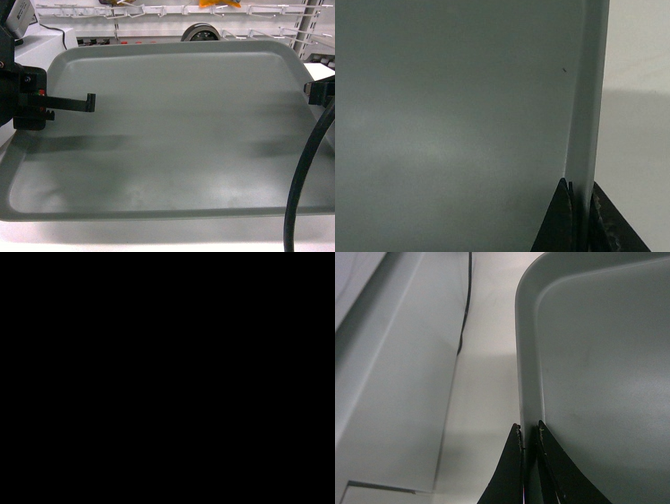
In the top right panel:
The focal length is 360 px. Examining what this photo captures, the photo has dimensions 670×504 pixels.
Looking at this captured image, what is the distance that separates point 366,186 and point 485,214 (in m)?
0.042

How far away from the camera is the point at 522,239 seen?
0.344 feet

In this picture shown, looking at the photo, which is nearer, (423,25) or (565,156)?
(565,156)

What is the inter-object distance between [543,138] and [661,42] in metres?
0.234

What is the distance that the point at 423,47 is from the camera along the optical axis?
138 millimetres

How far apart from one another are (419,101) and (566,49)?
0.055 m

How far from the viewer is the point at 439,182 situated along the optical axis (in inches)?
4.58

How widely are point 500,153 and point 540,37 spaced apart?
45mm

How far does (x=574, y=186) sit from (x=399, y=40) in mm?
92

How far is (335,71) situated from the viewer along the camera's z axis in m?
0.144

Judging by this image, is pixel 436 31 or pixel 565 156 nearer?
pixel 565 156

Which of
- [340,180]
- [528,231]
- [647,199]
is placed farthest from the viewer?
[647,199]

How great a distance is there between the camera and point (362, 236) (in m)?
0.117

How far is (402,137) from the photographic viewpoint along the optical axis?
0.125 m

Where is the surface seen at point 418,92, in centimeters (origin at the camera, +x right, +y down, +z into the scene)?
(-3.0, -1.2, 13.1)

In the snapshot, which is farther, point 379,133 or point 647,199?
point 647,199

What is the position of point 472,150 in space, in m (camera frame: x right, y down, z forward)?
(-0.009, 0.008, 0.117)

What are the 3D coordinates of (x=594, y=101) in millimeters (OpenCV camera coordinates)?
(24, -7, 92)

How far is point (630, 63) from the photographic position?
0.289 metres

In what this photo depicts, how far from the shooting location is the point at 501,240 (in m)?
0.106

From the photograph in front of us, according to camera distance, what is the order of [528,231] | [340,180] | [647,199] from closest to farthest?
[528,231] → [340,180] → [647,199]

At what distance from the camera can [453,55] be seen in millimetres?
133
